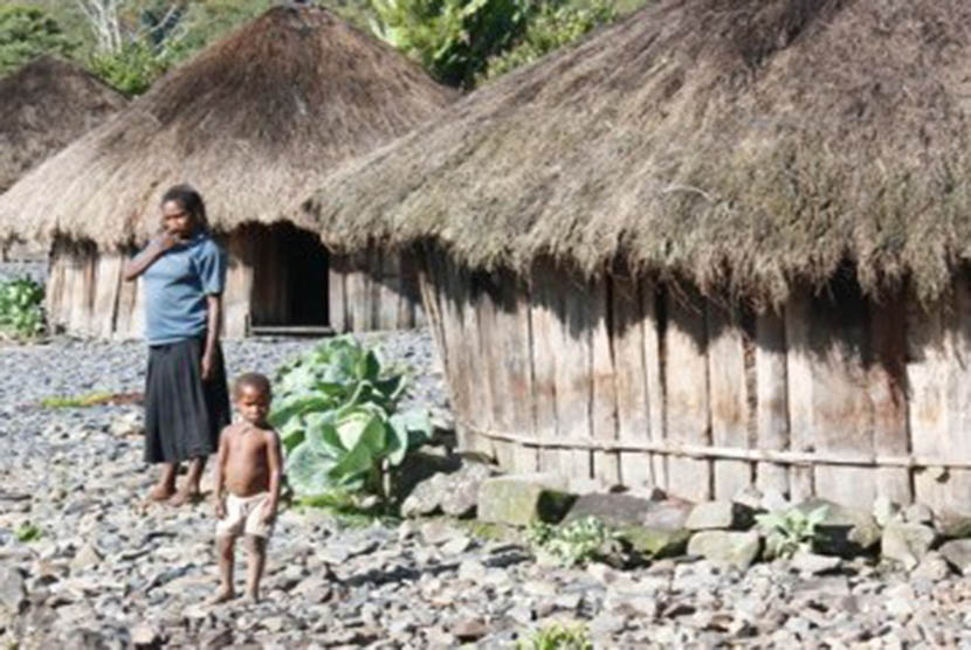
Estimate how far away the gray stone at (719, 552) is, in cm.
822.7
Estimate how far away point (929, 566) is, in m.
7.945
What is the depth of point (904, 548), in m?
8.133
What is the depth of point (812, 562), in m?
8.000
